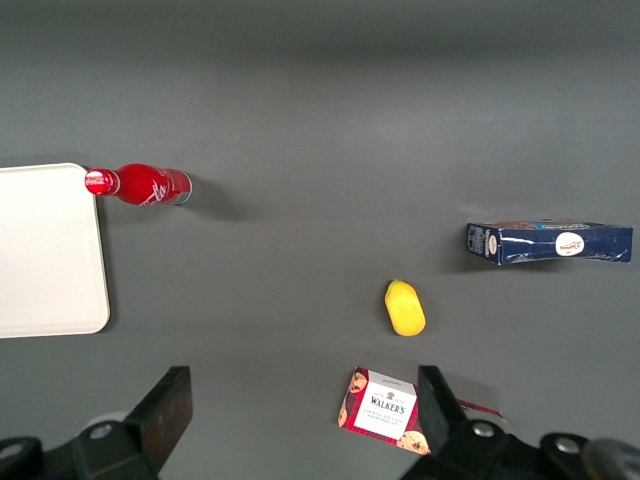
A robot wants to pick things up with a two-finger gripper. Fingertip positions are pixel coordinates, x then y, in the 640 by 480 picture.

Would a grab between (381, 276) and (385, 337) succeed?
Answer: No

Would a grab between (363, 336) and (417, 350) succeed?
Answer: No

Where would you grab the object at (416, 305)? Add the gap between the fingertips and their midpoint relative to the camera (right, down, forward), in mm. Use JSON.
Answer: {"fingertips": [[381, 314], [424, 300]], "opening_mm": 64, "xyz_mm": [111, 95, 546]}

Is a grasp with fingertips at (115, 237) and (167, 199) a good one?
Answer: No

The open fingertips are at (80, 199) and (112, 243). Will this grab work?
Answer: No

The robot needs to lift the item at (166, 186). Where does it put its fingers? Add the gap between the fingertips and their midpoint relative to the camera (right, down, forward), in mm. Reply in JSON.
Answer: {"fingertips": [[122, 206], [123, 161]], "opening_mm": 49, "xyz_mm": [-218, -61, 414]}

